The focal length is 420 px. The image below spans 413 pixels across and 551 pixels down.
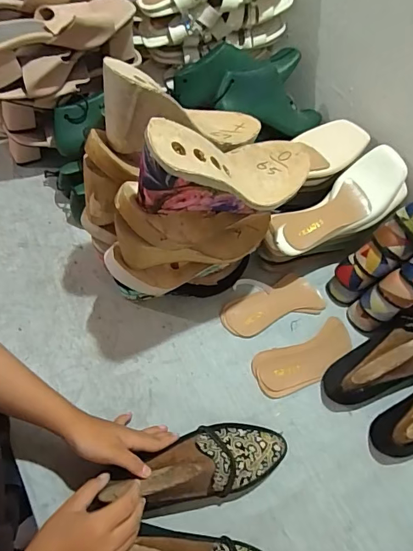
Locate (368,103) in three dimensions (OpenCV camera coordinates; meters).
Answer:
(0.253, -0.274, 0.729)

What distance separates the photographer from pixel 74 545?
0.387 metres

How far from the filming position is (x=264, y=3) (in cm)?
72.6

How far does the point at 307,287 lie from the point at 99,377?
365mm

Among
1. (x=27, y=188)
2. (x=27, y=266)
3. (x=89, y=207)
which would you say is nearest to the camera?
(x=89, y=207)

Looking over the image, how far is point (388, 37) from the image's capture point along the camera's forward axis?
2.201 ft

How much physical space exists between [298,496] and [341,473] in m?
0.070

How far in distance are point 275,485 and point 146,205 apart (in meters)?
0.407

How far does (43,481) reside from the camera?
1.669 ft

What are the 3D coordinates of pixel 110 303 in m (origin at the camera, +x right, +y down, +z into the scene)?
(-0.153, 0.045, 0.648)

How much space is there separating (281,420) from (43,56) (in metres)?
0.618

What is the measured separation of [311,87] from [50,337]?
65.9 centimetres

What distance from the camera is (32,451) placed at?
0.518m

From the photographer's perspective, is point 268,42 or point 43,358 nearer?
point 43,358

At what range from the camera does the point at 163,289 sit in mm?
569

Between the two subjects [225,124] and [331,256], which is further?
[331,256]

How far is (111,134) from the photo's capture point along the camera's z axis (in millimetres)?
464

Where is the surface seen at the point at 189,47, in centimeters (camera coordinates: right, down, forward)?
(-3.4, -38.3, 72.8)

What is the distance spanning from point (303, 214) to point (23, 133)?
0.475 meters

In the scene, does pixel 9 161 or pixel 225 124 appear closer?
pixel 225 124

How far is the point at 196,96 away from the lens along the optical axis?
709 millimetres

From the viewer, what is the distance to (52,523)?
1.311 ft

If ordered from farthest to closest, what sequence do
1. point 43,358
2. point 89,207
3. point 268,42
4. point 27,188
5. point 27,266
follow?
point 268,42
point 27,188
point 27,266
point 43,358
point 89,207
